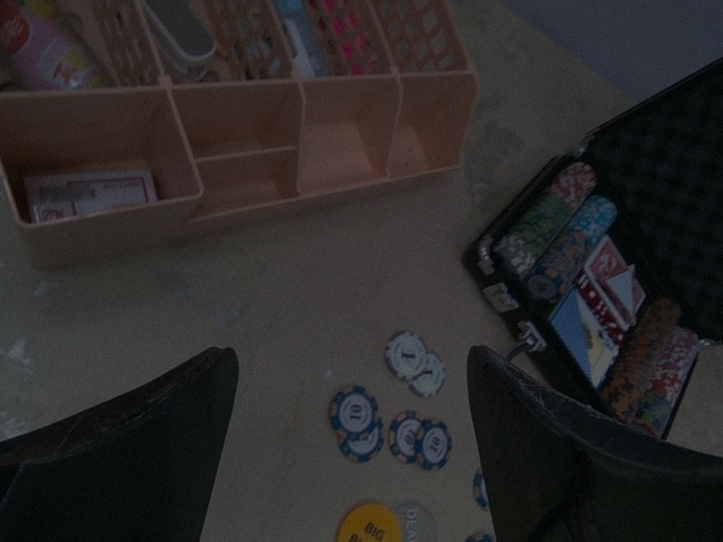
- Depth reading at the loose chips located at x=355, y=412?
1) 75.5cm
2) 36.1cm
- 2)
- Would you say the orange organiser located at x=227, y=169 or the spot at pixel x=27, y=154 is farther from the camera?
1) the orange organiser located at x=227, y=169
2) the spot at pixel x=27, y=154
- 1)
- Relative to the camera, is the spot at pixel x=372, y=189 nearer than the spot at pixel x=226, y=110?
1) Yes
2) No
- 2)
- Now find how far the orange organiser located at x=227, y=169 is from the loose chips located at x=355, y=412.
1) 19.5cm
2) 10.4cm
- 1)
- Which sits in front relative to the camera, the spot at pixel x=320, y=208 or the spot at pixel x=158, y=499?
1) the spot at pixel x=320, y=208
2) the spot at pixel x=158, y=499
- 2)
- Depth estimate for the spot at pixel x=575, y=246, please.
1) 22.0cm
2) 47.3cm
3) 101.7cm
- 2)
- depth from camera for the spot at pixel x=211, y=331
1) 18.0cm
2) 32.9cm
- 2)
